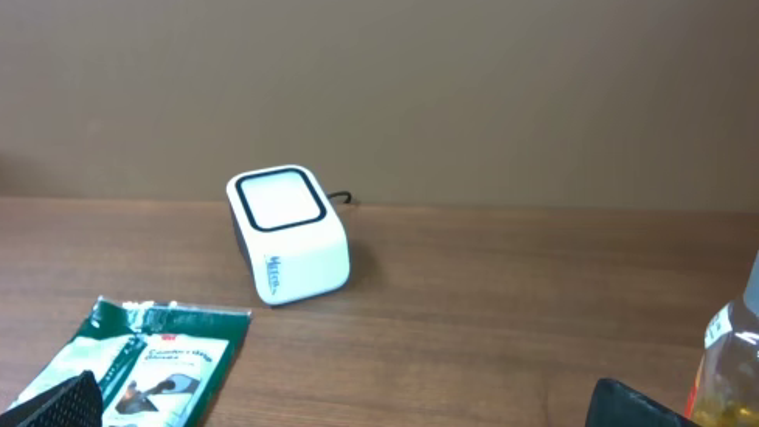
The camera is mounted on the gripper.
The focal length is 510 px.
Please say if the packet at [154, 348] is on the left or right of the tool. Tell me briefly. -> That's left.
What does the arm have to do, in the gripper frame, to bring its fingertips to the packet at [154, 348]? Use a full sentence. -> The gripper should go 147 mm to the left, 179 mm down and 235 mm forward.
